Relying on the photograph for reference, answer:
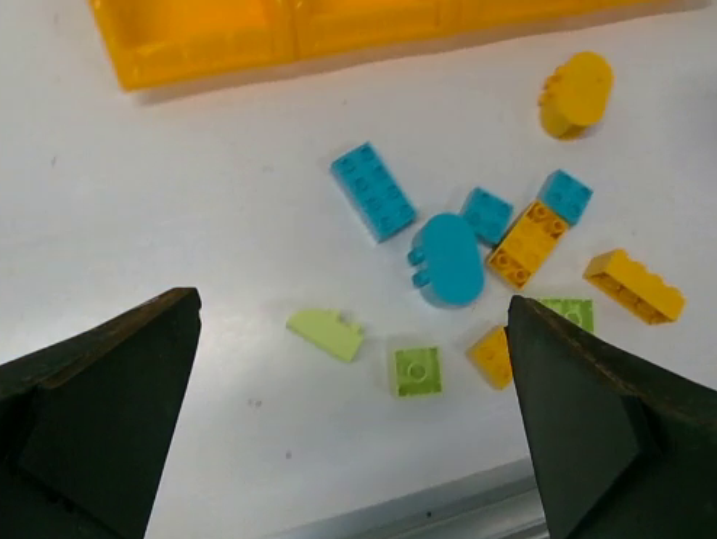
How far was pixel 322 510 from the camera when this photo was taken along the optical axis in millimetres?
373

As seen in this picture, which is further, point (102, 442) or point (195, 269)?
point (195, 269)

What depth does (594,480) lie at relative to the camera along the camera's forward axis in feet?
0.297

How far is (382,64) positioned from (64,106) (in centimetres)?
22.9

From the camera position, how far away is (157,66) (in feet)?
1.206

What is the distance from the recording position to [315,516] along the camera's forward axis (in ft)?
1.222

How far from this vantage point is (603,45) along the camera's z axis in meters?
0.460

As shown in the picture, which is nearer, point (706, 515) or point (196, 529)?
point (706, 515)

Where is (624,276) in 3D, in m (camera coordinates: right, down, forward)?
(0.188, 0.005, 0.396)

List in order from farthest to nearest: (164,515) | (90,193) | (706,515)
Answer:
(90,193) → (164,515) → (706,515)

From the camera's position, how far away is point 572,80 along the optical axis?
1.363 feet

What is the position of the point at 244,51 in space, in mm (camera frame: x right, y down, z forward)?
(-77, -147, 379)

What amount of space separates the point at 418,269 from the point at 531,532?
0.201 metres

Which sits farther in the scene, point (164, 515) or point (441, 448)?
point (441, 448)

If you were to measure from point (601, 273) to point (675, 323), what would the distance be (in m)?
0.078

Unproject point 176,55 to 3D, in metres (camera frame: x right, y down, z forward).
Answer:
(-0.119, -0.139, 0.367)

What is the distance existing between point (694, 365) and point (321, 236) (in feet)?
0.976

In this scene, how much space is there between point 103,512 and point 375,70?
383 mm

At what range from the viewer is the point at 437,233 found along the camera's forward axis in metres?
0.382

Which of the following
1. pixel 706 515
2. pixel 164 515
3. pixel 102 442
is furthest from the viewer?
pixel 164 515

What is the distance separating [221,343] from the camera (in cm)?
38.1

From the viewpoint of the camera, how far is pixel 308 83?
16.47 inches

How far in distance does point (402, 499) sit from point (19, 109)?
1.208 feet
